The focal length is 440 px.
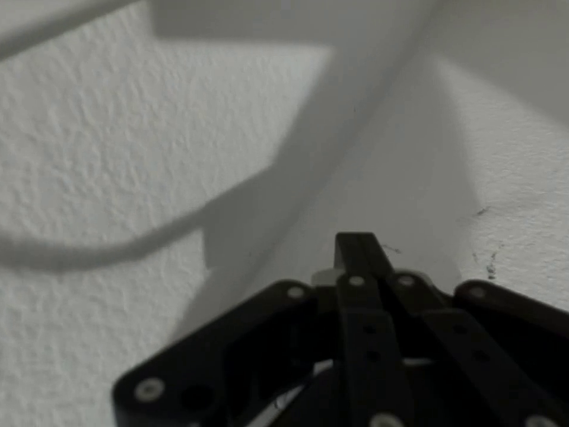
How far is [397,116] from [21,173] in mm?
255

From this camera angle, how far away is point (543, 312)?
112 mm

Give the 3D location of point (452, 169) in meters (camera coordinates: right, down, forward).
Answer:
(0.099, -0.026, 0.261)

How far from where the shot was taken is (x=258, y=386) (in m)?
0.11

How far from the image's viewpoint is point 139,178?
14.2 cm

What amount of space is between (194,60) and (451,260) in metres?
0.15

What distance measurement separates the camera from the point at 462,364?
0.285ft

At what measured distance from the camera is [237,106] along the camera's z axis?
178 mm

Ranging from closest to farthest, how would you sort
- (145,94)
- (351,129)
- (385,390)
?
(385,390) < (145,94) < (351,129)

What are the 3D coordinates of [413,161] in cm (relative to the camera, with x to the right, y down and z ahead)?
(8.0, -3.2, 27.1)

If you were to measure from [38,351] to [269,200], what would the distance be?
0.12 m

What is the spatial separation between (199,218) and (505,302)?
11.1cm

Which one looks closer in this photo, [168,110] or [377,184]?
[168,110]

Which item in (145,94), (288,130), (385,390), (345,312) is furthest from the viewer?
(288,130)

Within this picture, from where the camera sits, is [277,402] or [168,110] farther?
[168,110]

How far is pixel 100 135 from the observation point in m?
0.12

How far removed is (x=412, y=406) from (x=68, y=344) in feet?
0.35

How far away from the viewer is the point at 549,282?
19.4 cm

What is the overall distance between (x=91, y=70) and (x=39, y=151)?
26 mm

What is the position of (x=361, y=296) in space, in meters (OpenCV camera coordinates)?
(0.021, 0.023, 0.119)

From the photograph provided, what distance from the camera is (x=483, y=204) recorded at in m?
0.24

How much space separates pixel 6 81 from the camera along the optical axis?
3.95 inches

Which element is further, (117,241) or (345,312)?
(117,241)
